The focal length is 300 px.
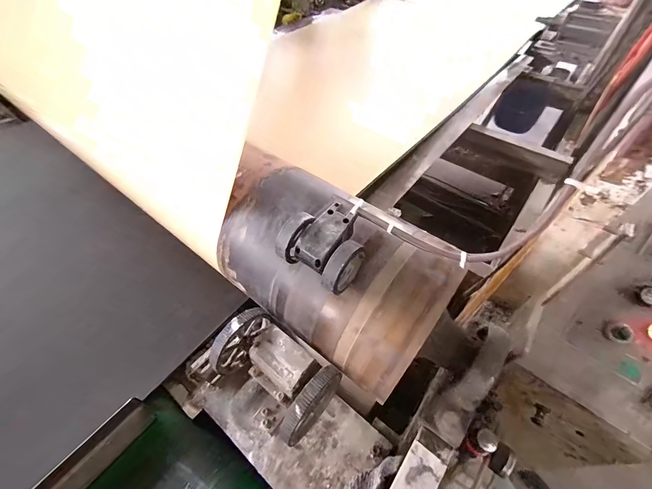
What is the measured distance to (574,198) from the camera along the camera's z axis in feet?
1.14

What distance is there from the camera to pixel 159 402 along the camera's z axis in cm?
50.6

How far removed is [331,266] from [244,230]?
0.587ft

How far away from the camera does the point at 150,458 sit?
462mm

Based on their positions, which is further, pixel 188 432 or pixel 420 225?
pixel 420 225

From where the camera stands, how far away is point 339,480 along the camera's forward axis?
44.4 cm

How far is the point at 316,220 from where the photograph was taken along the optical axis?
35.4 cm

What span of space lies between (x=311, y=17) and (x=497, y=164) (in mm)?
1511

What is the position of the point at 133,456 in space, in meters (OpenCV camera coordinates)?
(-0.293, 0.322, 0.464)

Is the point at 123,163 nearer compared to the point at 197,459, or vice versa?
the point at 123,163

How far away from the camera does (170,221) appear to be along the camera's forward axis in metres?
0.61

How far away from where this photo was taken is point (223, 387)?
0.53 meters

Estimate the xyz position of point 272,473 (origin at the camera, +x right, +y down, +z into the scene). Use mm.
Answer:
(-80, 341, 454)

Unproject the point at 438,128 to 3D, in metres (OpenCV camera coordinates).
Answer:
(0.389, -0.400, 1.054)

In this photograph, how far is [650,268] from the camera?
464mm

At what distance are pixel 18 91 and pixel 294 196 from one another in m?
0.31

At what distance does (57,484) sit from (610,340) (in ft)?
2.74

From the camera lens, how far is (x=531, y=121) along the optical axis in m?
1.44

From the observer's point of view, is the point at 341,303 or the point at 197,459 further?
the point at 197,459

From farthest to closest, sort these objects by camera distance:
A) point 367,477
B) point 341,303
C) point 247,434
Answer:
point 247,434 > point 367,477 > point 341,303

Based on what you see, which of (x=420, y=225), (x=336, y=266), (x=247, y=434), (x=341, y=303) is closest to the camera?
(x=336, y=266)

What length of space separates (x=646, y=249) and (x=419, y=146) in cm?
63.8

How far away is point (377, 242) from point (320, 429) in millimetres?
325
